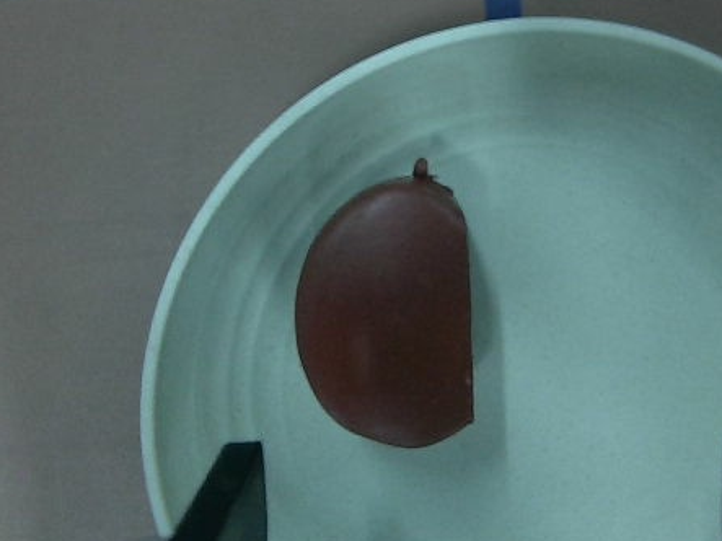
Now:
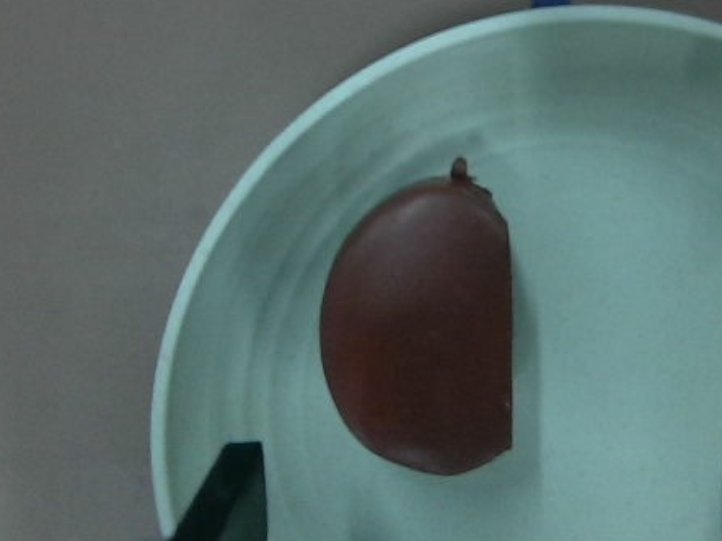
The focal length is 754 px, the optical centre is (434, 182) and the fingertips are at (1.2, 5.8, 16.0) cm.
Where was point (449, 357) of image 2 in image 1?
[413, 339]
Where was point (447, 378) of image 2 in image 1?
[411, 358]
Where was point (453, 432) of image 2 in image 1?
[419, 409]
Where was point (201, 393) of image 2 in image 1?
[187, 382]
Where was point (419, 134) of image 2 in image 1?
[385, 137]
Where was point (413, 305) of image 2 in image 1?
[379, 293]
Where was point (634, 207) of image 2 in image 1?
[586, 201]
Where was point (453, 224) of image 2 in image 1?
[415, 218]
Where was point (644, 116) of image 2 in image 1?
[593, 117]
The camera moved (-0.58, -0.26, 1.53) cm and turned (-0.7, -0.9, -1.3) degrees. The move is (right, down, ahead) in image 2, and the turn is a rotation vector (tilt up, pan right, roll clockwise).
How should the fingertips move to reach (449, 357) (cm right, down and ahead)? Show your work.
Match in image 1: (413, 339)
Lens distortion: small
With the camera's turn undone = (413, 339) rotated by (0.7, 0.9, 1.3) degrees = (421, 329)
Disparity in x = 421 - 449 = -28 px
Pixels from centre = 421 - 434 = -13 px
Depth = (focal length · move right - pixels from centre · move ahead) / disparity = (754 · (-0.58) - (-13) · 1.53) / (-28) = (-437.32 - (-19.89)) / (-28) = -417.43 / (-28) = 14.9 cm
Right of the camera = (x - centre x) · depth / focal length = (449 - 434) · 14.9 / 754 = 0.3 cm
Down from the camera = (y - centre y) · depth / focal length = (357 - 182) · 14.9 / 754 = 3.5 cm
From the fingertips = (right, down, depth) - fingertips = (0.3, 3.5, 14.9) - (1.2, 5.8, 16.0) = (-0.9, -2.3, -1.1) cm
Between the fingers? no
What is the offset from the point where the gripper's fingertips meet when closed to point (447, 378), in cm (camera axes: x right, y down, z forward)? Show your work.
Match in image 1: (411, 358)
Lens distortion: small
With the camera's turn undone = (411, 358) rotated by (0.7, 0.9, 1.3) degrees = (419, 348)
Disparity in y = 348 - 378 = -30 px
Pixels from centre = 348 - 182 = 166 px
Depth = (focal length · move down - pixels from centre · move ahead) / disparity = (754 · (-0.26) - 166 · 1.53) / (-30) = (-196.04 - 253.98) / (-30) = -450.02 / (-30) = 15.0 cm
Right of the camera = (x - centre x) · depth / focal length = (447 - 434) · 15.0 / 754 = 0.3 cm
Down from the camera = (y - centre y) · depth / focal length = (378 - 182) · 15.0 / 754 = 3.9 cm
From the fingertips = (right, down, depth) - fingertips = (0.3, 3.9, 15.0) - (1.2, 5.8, 16.0) = (-0.9, -1.9, -1.0) cm
Between the fingers? no
